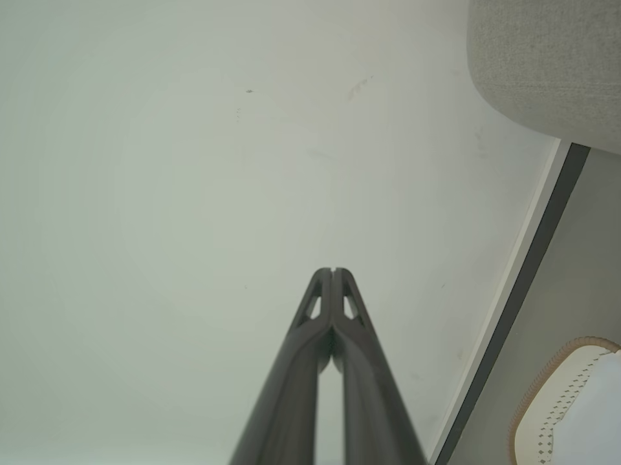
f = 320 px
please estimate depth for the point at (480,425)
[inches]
The camera is separated from the point at (480,425) by 30.0 inches.
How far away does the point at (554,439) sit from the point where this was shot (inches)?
From the lens, the point at (554,439) is about 17.5 inches away.
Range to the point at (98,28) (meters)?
Relative to the camera, the point at (98,28) sits at a depth of 0.467 meters.
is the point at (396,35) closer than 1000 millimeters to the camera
Yes
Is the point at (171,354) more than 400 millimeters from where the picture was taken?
Yes
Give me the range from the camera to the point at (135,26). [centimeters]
The camera sees the point at (135,26) at a depth of 46.8 centimeters.
